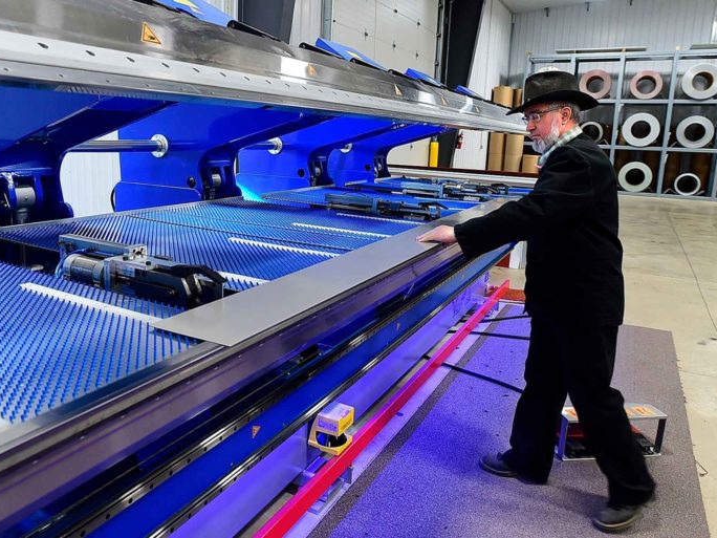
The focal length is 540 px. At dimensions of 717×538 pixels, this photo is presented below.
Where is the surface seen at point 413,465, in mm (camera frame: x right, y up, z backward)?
(227, -806, -2215)

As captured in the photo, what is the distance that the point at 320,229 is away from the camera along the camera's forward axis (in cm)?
223

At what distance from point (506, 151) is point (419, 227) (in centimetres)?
962

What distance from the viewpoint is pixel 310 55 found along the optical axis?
1568mm

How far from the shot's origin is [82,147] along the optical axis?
223 cm

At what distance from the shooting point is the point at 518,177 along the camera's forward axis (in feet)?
16.2

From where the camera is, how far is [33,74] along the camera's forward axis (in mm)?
793

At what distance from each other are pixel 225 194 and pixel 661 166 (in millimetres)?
11082

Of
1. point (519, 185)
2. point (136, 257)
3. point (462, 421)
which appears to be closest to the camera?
point (136, 257)

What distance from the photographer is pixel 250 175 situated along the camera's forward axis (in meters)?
3.70

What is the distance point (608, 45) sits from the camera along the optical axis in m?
12.2

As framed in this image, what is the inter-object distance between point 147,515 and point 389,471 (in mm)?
1291

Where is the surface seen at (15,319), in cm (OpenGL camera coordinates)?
(-66, -10, -104)

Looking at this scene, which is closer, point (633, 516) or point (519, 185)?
point (633, 516)

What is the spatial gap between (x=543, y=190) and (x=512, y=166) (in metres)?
10.0

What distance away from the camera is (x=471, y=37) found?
8.20 meters

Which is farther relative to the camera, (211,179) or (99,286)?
(211,179)

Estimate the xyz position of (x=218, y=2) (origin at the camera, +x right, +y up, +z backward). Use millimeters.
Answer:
(-975, 1856, -3752)

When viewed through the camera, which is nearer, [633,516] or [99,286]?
[99,286]

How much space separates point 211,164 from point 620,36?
12.3 meters

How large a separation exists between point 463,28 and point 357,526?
26.1 ft

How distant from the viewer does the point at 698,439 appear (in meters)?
2.53

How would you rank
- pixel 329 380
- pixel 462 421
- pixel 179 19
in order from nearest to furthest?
pixel 179 19
pixel 329 380
pixel 462 421
